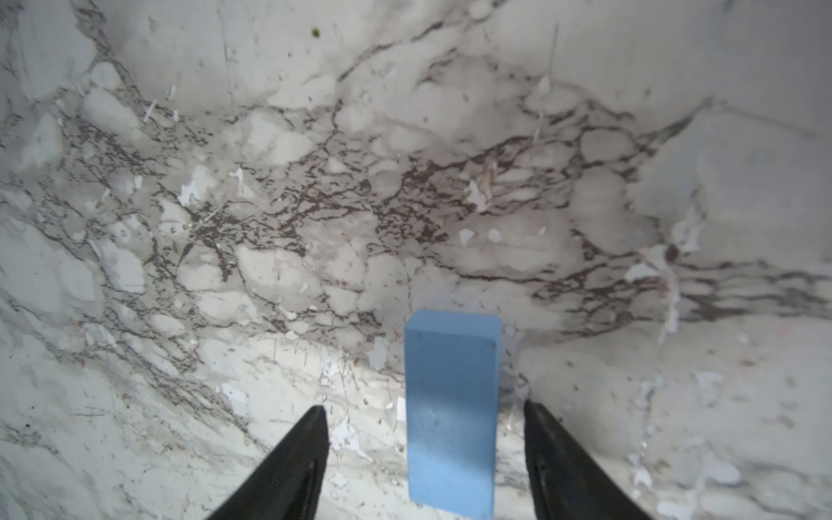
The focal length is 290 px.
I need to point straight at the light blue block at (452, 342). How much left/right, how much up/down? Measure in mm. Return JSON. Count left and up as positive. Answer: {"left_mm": -9, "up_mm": 32}
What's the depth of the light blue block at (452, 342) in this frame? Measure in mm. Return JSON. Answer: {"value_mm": 82}
